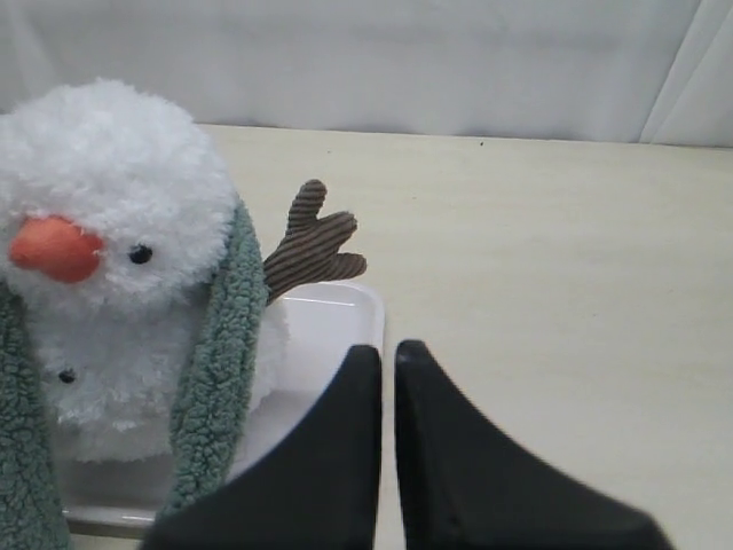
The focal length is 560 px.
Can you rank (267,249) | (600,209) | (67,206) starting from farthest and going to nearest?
(600,209) > (267,249) > (67,206)

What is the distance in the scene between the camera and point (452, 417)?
0.275 ft

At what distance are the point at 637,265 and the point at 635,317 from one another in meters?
0.076

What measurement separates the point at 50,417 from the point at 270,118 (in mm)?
502

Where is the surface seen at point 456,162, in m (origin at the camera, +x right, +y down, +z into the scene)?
(0.101, -0.100, 0.628)

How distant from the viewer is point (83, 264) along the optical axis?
20.7 cm

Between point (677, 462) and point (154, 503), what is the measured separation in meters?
0.278

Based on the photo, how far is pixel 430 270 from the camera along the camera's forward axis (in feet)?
1.481

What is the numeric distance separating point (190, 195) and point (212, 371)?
0.070m

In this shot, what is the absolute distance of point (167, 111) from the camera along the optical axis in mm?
245

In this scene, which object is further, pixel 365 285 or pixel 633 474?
pixel 365 285

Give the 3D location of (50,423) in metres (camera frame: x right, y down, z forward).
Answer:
(-0.130, 0.071, 0.236)

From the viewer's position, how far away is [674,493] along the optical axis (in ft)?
0.984

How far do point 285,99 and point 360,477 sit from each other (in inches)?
25.29

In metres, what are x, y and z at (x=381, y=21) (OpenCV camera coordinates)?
(0.018, -0.253, 0.621)

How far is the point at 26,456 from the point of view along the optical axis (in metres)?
0.221

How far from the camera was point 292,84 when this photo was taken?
0.658 metres

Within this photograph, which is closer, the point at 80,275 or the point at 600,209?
the point at 80,275

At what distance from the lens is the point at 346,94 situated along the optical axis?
66.6 centimetres

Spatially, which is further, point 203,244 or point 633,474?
point 633,474

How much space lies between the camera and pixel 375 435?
8.5cm

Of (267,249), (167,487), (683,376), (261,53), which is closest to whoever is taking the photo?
(167,487)
